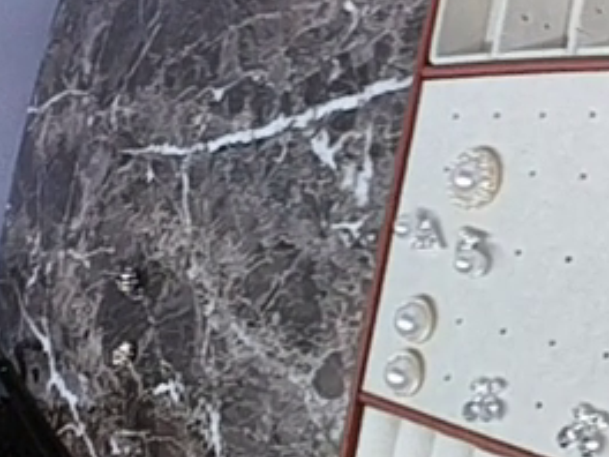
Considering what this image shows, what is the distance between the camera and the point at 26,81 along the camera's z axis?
69.8 centimetres

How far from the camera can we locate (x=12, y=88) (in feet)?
2.275

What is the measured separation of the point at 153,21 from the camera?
45.4 cm

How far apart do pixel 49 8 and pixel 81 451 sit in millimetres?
432

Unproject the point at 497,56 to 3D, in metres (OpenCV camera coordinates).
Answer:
(0.048, -0.044, 0.195)

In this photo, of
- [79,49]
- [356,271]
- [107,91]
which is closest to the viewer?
[356,271]

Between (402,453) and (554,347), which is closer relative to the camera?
(554,347)

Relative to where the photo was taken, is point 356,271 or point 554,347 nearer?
point 554,347

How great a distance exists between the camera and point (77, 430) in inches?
17.69

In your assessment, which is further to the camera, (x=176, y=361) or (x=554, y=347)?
(x=176, y=361)

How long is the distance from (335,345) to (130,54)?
0.282 metres

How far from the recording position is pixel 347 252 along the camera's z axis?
0.265 meters

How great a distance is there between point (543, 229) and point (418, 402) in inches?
2.19

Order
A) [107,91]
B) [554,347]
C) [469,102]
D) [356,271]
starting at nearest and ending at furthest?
[554,347], [469,102], [356,271], [107,91]

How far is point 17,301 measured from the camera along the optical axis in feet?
1.945

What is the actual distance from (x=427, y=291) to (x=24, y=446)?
396 millimetres

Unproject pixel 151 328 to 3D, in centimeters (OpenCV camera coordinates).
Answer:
(-7.5, 4.7, 38.0)

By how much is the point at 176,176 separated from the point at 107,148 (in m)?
0.108

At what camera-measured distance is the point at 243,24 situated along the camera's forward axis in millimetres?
359

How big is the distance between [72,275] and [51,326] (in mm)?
47

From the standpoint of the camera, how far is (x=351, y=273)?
0.860ft

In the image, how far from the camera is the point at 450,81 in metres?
0.206

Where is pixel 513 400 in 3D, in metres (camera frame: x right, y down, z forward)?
(0.047, 0.038, 0.170)
